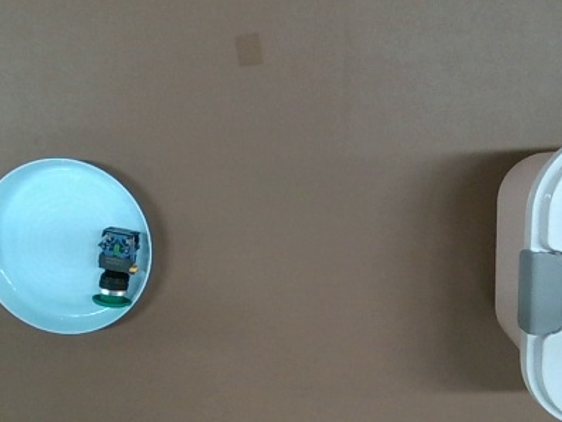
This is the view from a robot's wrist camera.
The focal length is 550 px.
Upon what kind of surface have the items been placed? The items rest on a plain, flat brown surface.
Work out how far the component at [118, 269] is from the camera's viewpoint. 0.541 metres
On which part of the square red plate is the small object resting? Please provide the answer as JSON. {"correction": "The plate is round and pale blue or white, not square and red.", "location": "lower right part of the plate"}
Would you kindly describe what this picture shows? The picture shows a pale round plate holding a small black and blue component with a green end on the left, and part of a light-coloured container with a grey clasp at the right edge, all on a brown surface.
